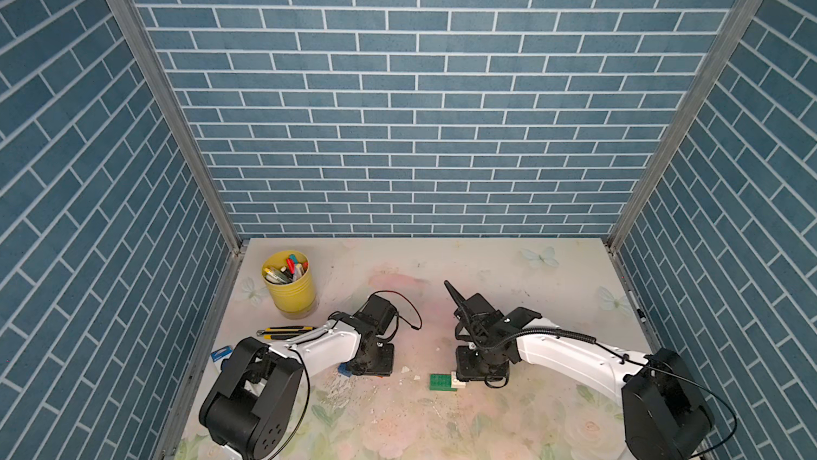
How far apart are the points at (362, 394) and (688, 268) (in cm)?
82.9
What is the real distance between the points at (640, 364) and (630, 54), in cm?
70.8
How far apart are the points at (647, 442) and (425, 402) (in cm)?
50.8
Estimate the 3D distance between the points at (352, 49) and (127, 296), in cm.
68.2
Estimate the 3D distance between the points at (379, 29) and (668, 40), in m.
0.60
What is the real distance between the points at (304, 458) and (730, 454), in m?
0.89
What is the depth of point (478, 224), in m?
1.23
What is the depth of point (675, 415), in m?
0.47
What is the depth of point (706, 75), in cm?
86.5
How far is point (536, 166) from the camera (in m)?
1.07
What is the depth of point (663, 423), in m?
0.46
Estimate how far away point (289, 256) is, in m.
1.01
